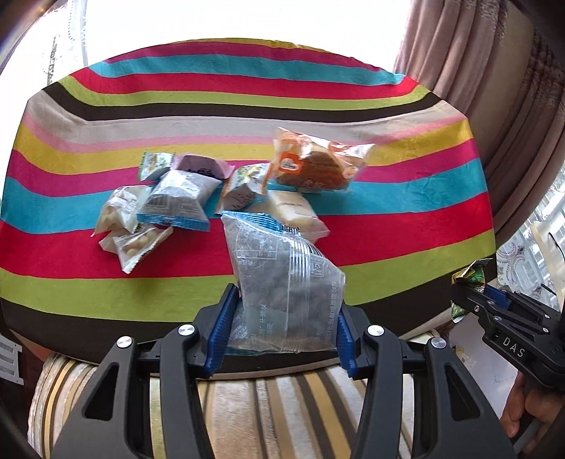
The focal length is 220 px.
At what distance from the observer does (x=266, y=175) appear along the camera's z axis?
233 millimetres

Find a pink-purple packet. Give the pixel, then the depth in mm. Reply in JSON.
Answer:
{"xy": [204, 165], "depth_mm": 251}

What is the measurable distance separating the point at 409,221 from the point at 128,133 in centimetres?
48.6

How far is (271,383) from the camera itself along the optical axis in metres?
0.143

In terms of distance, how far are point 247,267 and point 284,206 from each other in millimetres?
110

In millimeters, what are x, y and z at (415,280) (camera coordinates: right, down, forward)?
(158, 55, 223)

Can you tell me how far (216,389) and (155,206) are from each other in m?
0.172

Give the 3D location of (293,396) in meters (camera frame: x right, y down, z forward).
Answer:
(0.007, 0.120, 0.129)

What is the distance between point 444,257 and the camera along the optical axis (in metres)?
0.254

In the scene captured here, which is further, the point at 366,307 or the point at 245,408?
the point at 366,307

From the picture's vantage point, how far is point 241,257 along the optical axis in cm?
10.1

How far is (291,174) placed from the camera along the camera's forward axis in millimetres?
234

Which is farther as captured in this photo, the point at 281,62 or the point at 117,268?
the point at 281,62

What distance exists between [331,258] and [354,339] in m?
0.152

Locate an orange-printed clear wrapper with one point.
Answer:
(314,165)

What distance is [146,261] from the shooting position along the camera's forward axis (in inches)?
7.26

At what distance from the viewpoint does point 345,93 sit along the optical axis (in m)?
0.437

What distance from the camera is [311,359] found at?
0.160m
